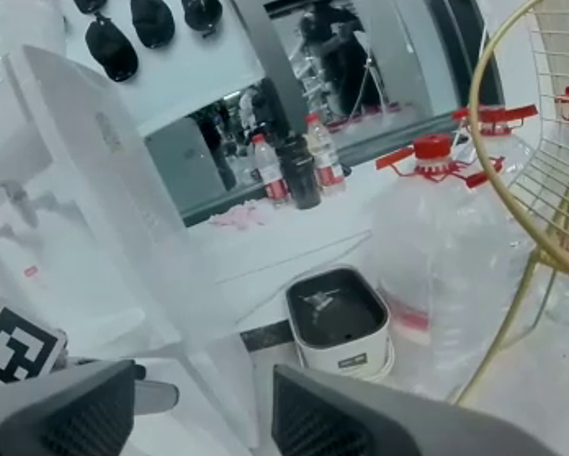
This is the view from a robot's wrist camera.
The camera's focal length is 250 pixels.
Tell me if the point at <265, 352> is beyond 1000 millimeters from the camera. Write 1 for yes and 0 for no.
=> 0
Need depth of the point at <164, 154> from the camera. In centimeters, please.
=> Looks like 85.3 centimeters.
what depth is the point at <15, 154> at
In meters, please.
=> Its depth is about 0.175 meters.
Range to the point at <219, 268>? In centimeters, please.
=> It's roughly 63.8 centimeters from the lens.
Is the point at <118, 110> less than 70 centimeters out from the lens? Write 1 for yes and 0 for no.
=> 1
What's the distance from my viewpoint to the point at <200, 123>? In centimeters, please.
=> 84.8 centimeters from the camera.
